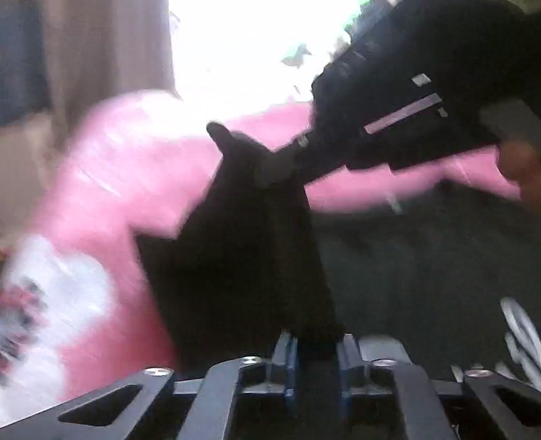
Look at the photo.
Camera-to-point column 139, row 109 range, in cm? Digits only.
67.4
Which of point column 126, row 313 and point column 108, row 254 is at the front, depth-wise?
point column 126, row 313
Which is farther away in this picture, point column 454, row 396 or point column 109, row 145?
point column 109, row 145
distance from camera to point column 57, row 155, in cm? Digits only.
148.1
